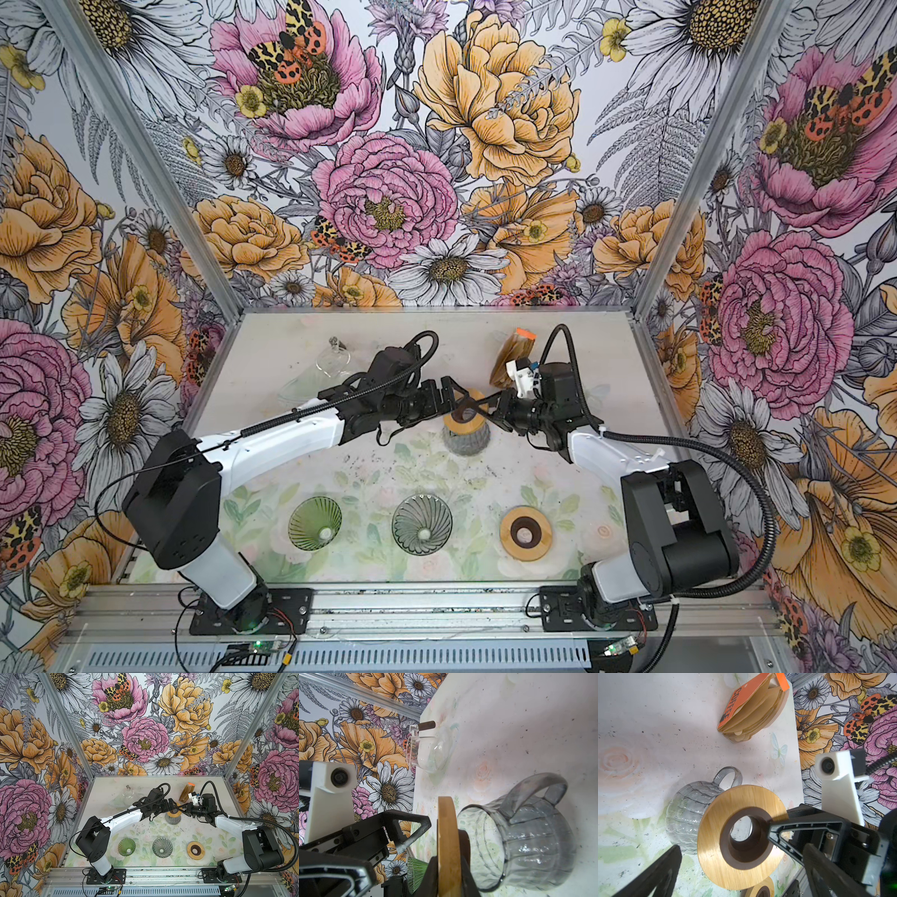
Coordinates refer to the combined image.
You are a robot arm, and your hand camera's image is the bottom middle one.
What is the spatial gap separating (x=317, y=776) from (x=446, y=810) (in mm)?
142

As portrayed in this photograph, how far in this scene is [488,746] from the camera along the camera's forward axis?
0.819 ft

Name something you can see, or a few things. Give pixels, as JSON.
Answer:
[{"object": "glass jug", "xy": [533, 847]}]

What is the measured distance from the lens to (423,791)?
0.578 meters

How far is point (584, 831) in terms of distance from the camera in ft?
0.410

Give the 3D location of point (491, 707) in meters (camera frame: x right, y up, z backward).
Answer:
(0.085, 0.141, -0.253)

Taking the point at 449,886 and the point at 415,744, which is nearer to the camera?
the point at 449,886

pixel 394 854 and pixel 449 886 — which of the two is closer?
pixel 449 886

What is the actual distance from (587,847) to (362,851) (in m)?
0.253

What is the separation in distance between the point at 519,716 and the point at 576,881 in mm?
207

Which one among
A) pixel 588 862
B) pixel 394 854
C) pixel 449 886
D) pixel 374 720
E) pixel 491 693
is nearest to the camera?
pixel 449 886

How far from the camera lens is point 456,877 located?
0.065 m

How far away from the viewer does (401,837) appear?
192 millimetres

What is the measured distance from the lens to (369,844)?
0.169m

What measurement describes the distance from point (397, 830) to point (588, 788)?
23.7 centimetres

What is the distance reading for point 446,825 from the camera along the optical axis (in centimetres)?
8.0

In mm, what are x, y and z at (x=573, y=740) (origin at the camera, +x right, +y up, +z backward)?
(137, 45, -141)

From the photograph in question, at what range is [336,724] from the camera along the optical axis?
0.606m
